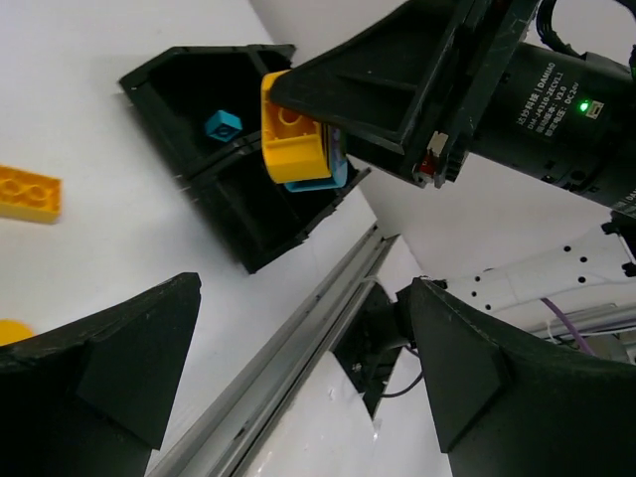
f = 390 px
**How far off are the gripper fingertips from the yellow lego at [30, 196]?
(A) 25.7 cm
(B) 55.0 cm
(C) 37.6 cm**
(A) 25.7 cm

